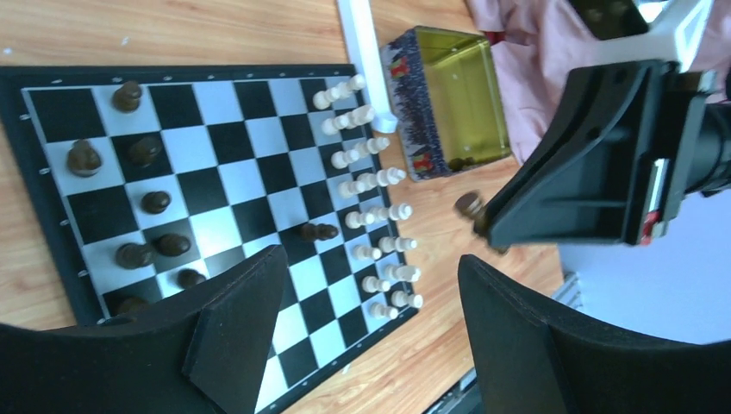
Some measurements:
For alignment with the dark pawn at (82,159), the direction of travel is left.
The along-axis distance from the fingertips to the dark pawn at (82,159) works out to 6.4 cm.
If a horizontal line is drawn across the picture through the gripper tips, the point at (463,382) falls below it.
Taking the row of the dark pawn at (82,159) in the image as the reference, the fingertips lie below it.
